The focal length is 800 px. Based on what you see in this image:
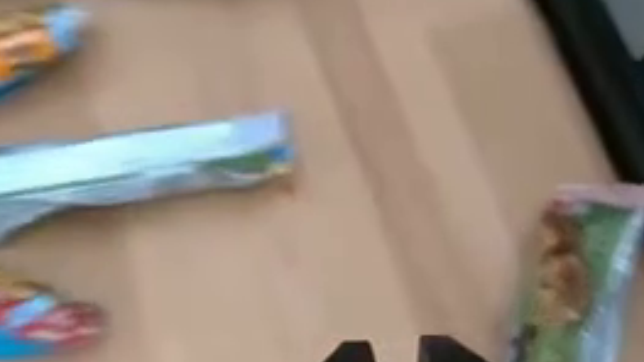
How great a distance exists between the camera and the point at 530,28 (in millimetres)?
343

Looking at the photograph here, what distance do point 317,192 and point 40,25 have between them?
4.95 inches

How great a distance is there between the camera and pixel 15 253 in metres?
0.290

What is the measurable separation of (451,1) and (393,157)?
0.080m

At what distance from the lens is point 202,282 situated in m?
0.289

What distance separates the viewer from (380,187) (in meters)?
0.309

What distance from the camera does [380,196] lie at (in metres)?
0.307

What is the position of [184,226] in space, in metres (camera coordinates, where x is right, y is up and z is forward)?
(-0.052, -0.017, 0.298)

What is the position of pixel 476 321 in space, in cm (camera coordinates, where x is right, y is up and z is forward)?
(5.6, -5.2, 28.8)

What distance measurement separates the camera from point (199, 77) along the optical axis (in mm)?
325

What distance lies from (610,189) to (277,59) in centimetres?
14.1

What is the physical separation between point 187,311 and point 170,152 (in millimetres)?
58

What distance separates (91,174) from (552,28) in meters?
0.200

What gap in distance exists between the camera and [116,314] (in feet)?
0.926

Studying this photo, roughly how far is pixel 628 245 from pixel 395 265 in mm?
81

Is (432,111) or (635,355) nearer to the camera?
(635,355)

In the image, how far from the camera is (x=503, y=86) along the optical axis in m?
0.330

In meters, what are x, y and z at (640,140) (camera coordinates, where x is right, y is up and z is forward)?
(0.125, 0.015, 0.317)

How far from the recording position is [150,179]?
28.2 centimetres

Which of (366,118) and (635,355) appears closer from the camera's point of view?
(635,355)
